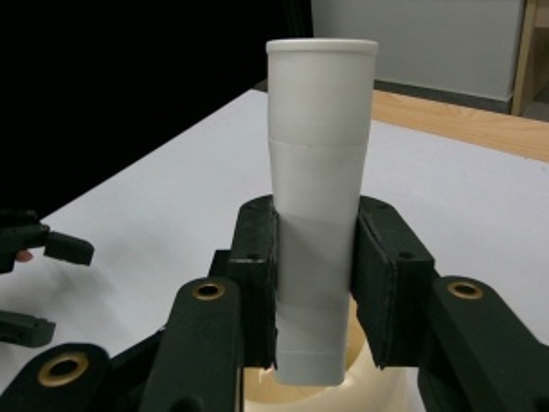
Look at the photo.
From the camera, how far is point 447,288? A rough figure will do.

3 inches.

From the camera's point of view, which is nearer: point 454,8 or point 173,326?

Point 173,326.

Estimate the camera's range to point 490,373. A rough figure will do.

2 inches.

